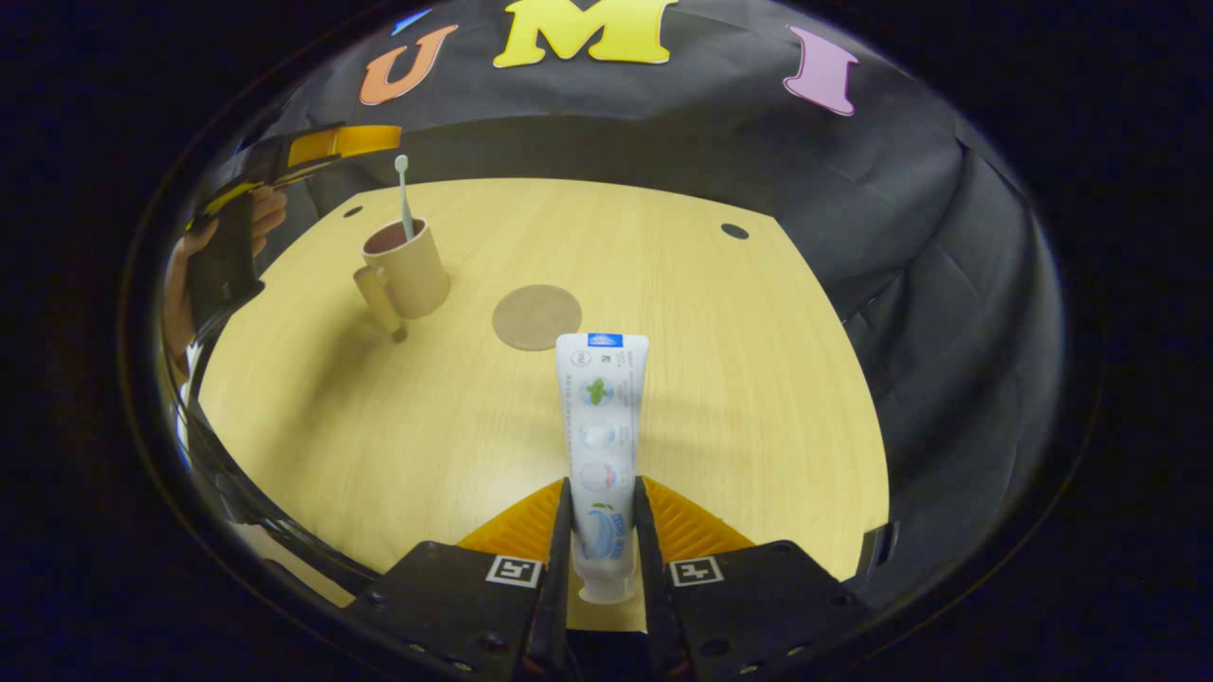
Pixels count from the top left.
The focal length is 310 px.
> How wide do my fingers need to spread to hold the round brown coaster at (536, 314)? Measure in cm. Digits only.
9.4
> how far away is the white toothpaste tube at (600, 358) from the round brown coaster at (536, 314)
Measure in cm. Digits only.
21.0
